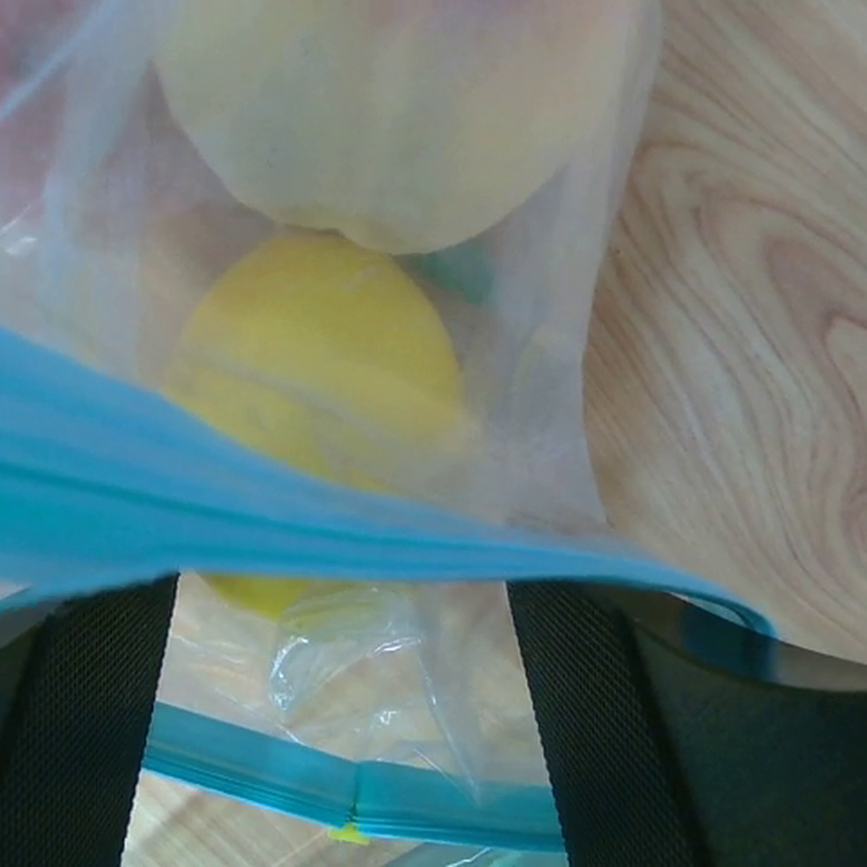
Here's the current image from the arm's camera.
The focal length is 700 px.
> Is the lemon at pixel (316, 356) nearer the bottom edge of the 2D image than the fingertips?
No.
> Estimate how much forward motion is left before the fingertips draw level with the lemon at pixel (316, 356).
4.8 centimeters ahead.
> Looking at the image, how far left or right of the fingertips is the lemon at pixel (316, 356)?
0.7 centimeters left.
